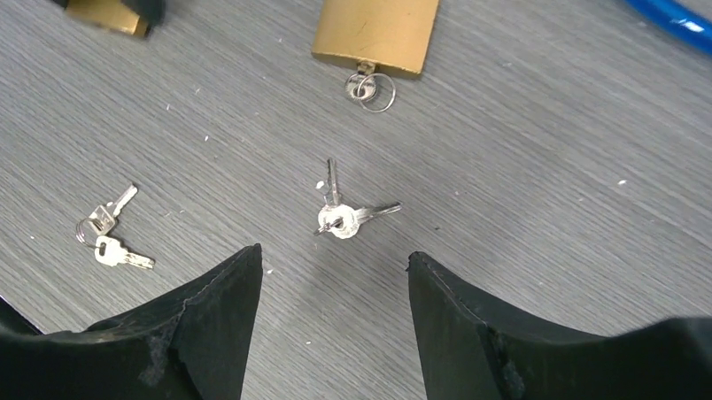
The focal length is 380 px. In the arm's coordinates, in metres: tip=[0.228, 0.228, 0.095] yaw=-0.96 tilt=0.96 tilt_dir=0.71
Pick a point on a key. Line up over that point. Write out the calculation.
Key: pixel (111, 254)
Where the gripper would land: (353, 251)
Offset right in the image ≈ -0.158 m
Offset up in the image ≈ -0.003 m
Image right, in the arm's axes = (cos(yaw), sin(yaw)) = (cos(-0.96), sin(-0.96)) = (0.574, -0.819)
Image up, in the arm's axes = (-sin(yaw), cos(yaw)) = (0.819, 0.574)
Move = offset right × image right + offset up × image up = -0.158 × (0.574, -0.819) + (-0.003) × (0.819, 0.574) = (-0.093, 0.128) m
New position = tip + move = (0.228, 0.228) + (-0.093, 0.128) = (0.135, 0.356) m
Length of the move = √((-0.093)² + 0.128²) = 0.158 m
Lined up before the move (within 0.02 m)? 0.158 ≥ 0.02, so no
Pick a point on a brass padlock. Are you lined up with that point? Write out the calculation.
Brass padlock: pixel (374, 31)
Where the gripper would land: (353, 251)
Offset right in the image ≈ 0.015 m
Offset up in the image ≈ 0.125 m
Image right, in the arm's axes = (cos(yaw), sin(yaw)) = (cos(-0.96), sin(-0.96)) = (0.574, -0.819)
Image up, in the arm's axes = (-sin(yaw), cos(yaw)) = (0.819, 0.574)
Move = offset right × image right + offset up × image up = 0.015 × (0.574, -0.819) + 0.125 × (0.819, 0.574) = (0.111, 0.059) m
New position = tip + move = (0.228, 0.228) + (0.111, 0.059) = (0.339, 0.287) m
Length of the move = √(0.111² + 0.059²) = 0.126 m
Lined up (within 0.02 m)? 0.126 ≥ 0.02, so no
